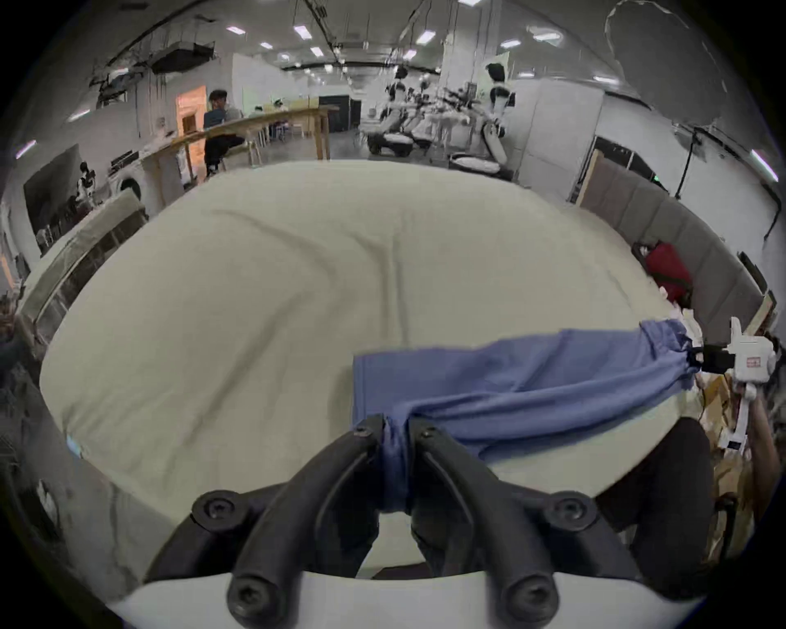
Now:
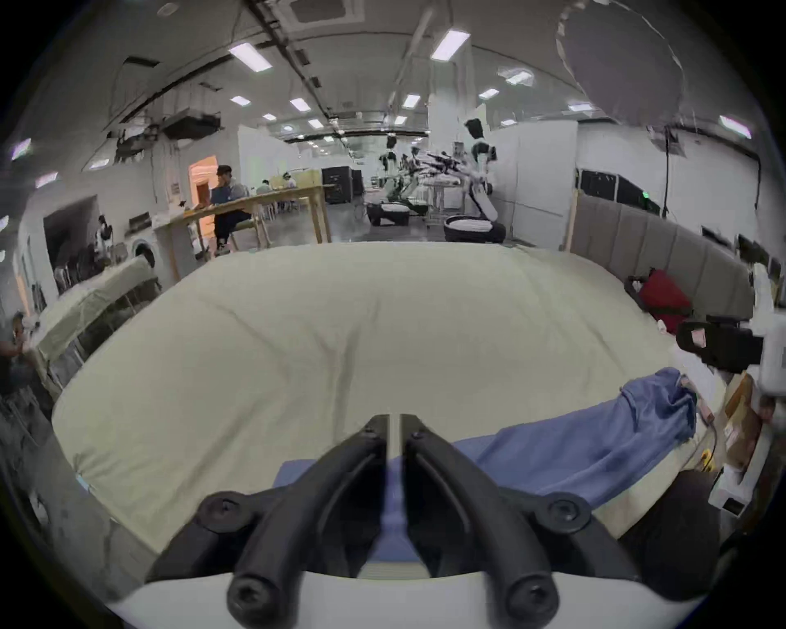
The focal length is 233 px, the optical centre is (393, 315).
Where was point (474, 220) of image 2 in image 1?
[481, 160]
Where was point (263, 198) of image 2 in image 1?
[261, 119]
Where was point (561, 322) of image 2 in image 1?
[579, 261]
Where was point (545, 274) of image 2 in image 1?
[560, 218]
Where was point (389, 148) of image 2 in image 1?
[399, 78]
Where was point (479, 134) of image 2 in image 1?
[500, 78]
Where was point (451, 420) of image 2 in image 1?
[506, 323]
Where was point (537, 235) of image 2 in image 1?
[544, 186]
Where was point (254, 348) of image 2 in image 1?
[279, 248]
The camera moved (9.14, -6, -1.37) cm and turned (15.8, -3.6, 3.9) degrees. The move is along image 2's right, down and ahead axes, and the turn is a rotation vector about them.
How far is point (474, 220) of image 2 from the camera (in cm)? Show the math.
Same point in image 1: (481, 160)
Lens distortion: too large to triangulate
Depth ≈ 239.9 cm
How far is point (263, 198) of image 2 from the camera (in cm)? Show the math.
Same point in image 1: (261, 119)
Lens distortion: too large to triangulate
Depth ≈ 146.7 cm
